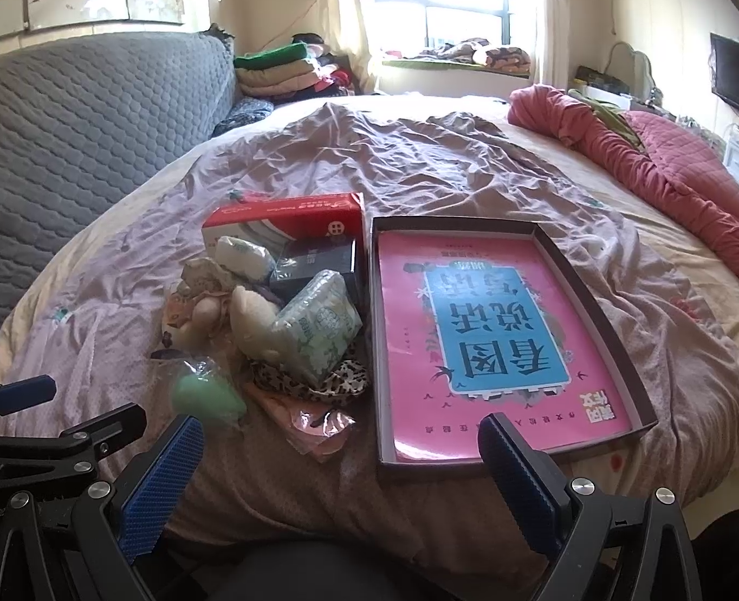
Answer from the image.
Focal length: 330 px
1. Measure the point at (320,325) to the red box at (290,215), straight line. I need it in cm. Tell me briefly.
Looks like 14.5 cm.
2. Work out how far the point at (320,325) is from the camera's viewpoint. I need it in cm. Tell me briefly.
Roughly 23.3 cm from the viewpoint.
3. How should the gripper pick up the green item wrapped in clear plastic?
Gently, without tearing the plastic
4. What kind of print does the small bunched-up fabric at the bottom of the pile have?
Black and white animal-style spots
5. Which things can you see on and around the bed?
Red box, shallow box with a pink cover, plastic-wrapped items, folded fabrics, pink quilt
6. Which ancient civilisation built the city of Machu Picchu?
The Inca
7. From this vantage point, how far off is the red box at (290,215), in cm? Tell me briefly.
32.4 cm or so.
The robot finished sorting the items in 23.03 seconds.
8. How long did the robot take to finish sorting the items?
23.03 seconds
